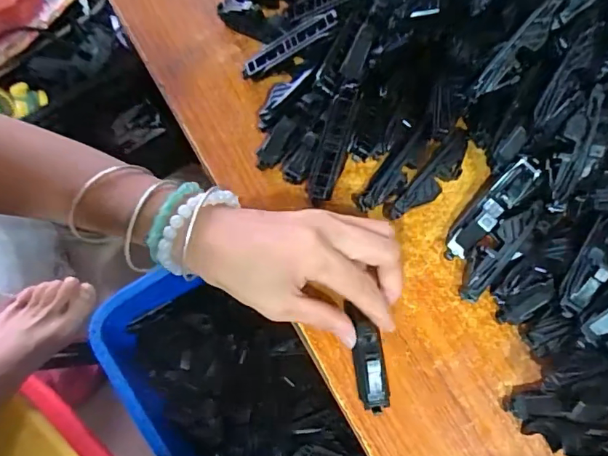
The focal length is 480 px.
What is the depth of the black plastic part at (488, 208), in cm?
31.5
